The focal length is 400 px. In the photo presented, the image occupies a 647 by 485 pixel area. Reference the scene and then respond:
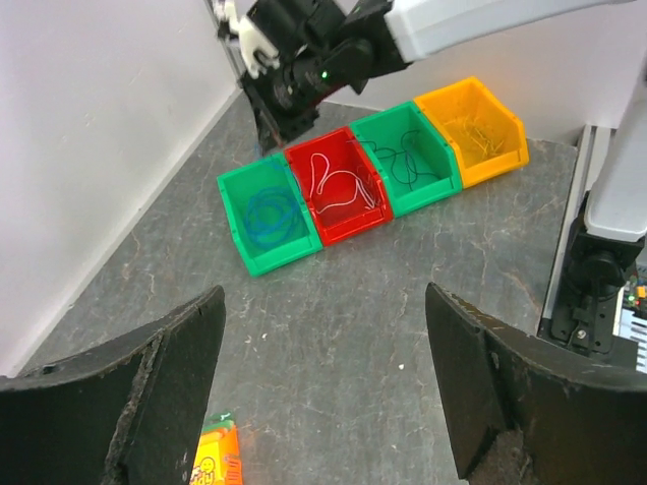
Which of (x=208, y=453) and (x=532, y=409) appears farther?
(x=208, y=453)

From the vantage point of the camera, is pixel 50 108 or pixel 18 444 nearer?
pixel 18 444

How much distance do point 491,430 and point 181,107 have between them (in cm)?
87.0

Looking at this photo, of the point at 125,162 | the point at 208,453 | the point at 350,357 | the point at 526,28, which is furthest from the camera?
the point at 125,162

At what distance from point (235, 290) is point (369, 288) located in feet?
0.71

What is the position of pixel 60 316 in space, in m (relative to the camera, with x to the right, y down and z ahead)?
(-0.449, 0.127, 0.680)

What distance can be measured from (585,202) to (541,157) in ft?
0.80

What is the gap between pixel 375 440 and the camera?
493 millimetres

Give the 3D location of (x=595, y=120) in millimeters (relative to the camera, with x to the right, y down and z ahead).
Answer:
(473, -212, 679)

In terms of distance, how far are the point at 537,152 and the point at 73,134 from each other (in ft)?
2.55

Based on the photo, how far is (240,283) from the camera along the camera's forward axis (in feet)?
2.13

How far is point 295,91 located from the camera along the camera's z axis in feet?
1.46

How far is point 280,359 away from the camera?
571 millimetres

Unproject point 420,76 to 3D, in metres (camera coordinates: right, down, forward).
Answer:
(0.184, -0.315, 0.752)

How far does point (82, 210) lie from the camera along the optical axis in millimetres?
696

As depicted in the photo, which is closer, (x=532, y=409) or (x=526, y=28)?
(x=532, y=409)

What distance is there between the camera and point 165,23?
0.74 m

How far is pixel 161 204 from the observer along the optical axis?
2.545ft

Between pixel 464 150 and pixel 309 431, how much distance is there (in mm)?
523

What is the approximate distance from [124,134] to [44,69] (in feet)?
0.53

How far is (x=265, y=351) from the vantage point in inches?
22.89

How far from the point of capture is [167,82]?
2.559ft

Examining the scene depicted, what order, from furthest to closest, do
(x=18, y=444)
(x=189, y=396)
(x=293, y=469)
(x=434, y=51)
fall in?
(x=293, y=469) > (x=434, y=51) > (x=189, y=396) > (x=18, y=444)
